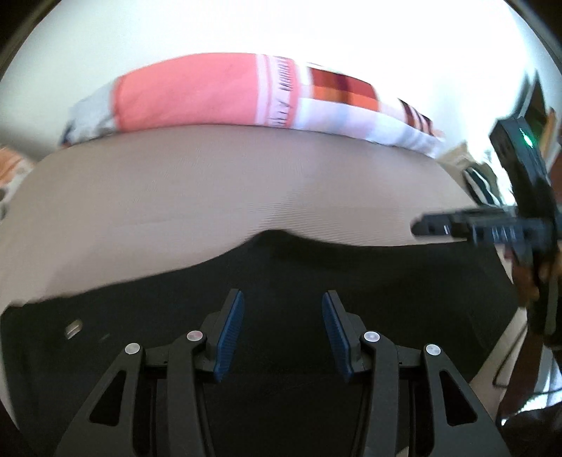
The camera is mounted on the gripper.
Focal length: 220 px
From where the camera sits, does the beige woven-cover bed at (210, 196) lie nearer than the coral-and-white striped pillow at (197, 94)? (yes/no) yes
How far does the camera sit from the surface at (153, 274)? 17 cm
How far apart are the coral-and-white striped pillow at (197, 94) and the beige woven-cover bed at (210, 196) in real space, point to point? 23 cm
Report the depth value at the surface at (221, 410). 10 cm
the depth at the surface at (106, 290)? 13 cm
